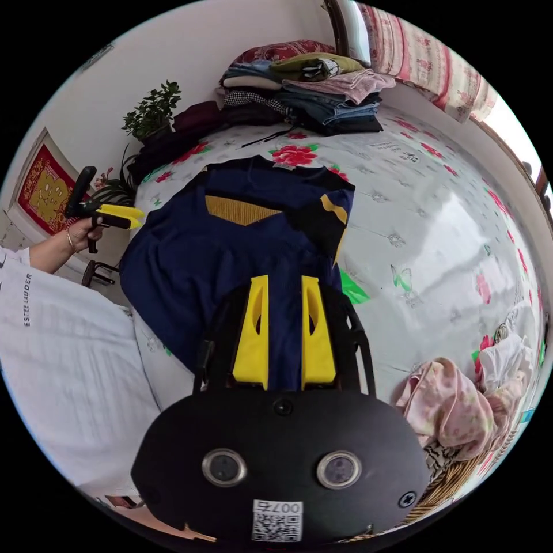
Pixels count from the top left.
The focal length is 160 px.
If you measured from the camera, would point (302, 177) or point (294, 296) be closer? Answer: point (294, 296)
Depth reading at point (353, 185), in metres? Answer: 0.391
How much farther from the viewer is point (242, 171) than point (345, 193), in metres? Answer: 0.130
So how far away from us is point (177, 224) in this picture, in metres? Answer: 0.425
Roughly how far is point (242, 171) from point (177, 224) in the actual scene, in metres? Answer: 0.292
